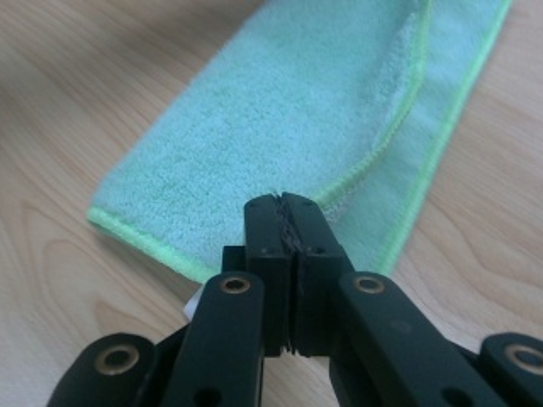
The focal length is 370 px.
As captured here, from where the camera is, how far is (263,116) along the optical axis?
0.654 ft

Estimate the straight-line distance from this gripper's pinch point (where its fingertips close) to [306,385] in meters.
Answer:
0.07

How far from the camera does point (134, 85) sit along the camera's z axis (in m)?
0.22

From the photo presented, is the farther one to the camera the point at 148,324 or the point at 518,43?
the point at 518,43

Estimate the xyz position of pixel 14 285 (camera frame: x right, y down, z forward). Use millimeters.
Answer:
(-116, 37, 157)

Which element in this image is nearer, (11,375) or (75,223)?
(11,375)

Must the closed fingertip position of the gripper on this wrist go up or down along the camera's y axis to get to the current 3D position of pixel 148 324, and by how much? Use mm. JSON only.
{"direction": "down", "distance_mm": 43}

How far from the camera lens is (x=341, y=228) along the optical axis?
164 mm

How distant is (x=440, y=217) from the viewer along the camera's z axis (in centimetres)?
16.6

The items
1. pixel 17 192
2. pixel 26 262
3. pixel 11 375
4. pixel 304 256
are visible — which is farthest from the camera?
pixel 17 192

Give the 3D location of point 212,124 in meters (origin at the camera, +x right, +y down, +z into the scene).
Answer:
(-0.032, -0.043, 0.198)

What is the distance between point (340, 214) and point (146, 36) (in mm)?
182

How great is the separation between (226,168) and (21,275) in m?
0.11

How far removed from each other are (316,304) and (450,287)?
0.317 ft

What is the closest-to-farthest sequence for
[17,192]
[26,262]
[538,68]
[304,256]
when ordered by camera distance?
[304,256], [26,262], [17,192], [538,68]

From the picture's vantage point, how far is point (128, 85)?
22.0cm

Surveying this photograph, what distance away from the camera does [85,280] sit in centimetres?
15.7

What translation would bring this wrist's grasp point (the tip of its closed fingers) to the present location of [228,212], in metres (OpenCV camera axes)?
(-0.021, -0.002, 0.058)

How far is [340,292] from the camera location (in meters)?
0.07

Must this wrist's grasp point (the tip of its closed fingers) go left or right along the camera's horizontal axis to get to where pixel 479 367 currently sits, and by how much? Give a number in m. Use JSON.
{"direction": "right", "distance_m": 0.031}

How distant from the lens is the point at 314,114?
0.652 feet

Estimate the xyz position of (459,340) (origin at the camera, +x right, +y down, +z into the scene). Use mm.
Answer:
(69, 50, 140)

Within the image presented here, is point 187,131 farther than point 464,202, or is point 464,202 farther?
point 187,131

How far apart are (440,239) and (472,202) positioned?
25mm

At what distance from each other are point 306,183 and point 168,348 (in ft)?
0.41

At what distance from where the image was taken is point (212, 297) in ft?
0.22

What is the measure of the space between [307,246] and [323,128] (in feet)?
0.41
